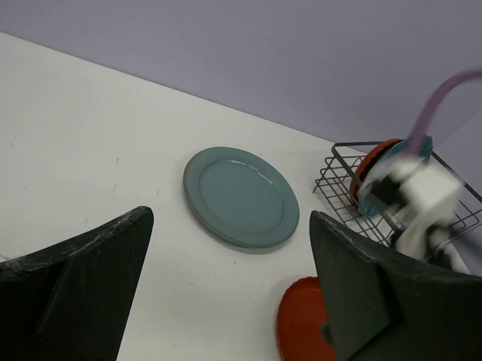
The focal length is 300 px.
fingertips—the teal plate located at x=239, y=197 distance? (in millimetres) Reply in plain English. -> Measured at the fingertips, my distance to the teal plate located at x=239, y=197 is 369 mm.
